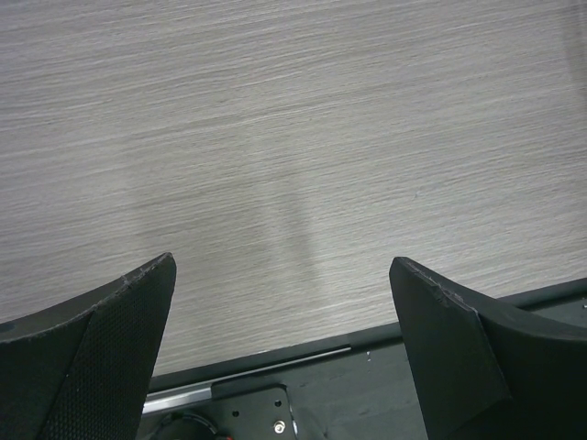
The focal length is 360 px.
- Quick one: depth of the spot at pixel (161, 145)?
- approximately 13.6 in
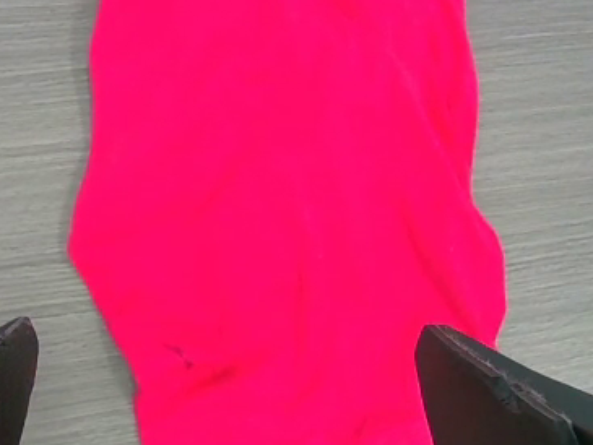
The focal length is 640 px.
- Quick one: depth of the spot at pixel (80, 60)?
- approximately 15.0 in
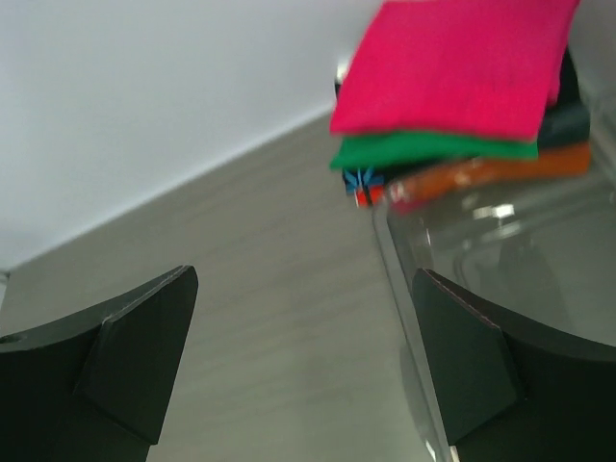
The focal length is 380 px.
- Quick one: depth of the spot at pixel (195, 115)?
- approximately 23.9 in
